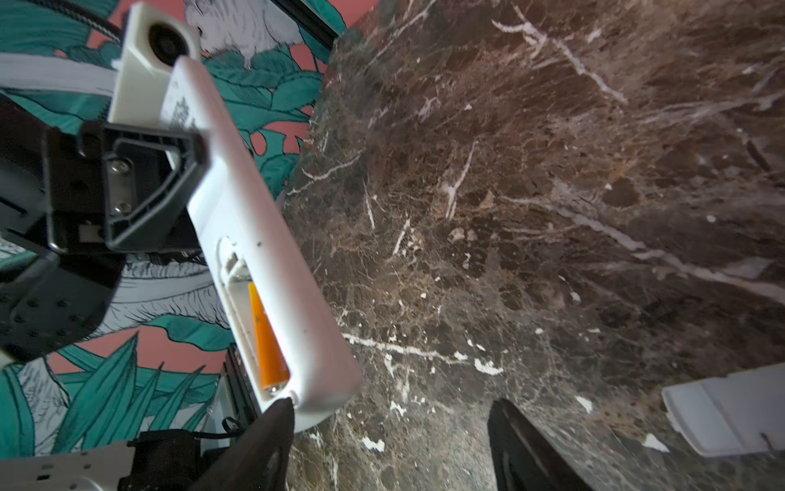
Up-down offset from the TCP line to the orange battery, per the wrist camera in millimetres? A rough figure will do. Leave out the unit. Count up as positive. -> +6
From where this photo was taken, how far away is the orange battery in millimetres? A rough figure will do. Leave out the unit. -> 102
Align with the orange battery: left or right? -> left
